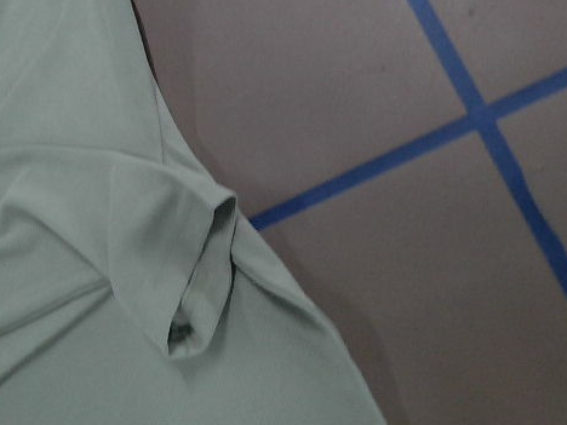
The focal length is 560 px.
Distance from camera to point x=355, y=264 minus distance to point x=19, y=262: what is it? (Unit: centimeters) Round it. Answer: Roughly -7 cm.
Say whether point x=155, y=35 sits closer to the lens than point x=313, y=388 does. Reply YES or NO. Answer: NO
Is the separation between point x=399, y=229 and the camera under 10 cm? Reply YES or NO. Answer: NO
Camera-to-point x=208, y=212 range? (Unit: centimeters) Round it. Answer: Point x=208, y=212 sits about 32 cm away.
